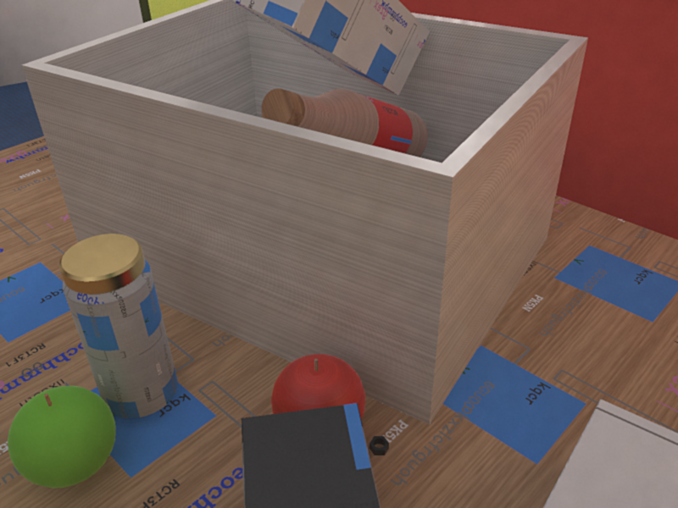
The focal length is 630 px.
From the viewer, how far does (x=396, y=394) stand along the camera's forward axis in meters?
0.500

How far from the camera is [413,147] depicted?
0.652 metres

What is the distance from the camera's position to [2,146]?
2.397m

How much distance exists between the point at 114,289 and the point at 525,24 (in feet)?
2.065

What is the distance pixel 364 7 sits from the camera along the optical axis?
523 millimetres

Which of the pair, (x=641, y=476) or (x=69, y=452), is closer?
(x=641, y=476)

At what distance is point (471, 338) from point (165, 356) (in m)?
0.250

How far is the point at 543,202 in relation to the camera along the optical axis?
2.051ft

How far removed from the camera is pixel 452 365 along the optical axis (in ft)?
1.649

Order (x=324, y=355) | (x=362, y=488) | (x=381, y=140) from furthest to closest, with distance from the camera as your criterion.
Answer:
(x=381, y=140) → (x=324, y=355) → (x=362, y=488)

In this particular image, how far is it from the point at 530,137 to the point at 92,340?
1.200 feet

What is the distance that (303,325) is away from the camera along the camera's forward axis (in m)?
0.519

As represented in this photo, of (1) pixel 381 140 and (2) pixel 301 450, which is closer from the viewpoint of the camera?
(2) pixel 301 450

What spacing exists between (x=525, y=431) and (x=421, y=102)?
1.188 ft

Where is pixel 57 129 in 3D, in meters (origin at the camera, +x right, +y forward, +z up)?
(-0.252, 0.566, 0.112)

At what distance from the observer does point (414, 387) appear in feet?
1.585

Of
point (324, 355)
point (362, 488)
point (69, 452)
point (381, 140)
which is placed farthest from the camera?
point (381, 140)

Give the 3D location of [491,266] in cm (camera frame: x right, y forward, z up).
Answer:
(12.5, 51.8, -1.0)

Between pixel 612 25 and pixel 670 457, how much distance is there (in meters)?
0.538

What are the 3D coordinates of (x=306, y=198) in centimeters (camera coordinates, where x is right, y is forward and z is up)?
(-2.3, 44.2, 3.9)

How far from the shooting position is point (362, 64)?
0.564 m

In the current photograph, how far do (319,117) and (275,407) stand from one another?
232 millimetres
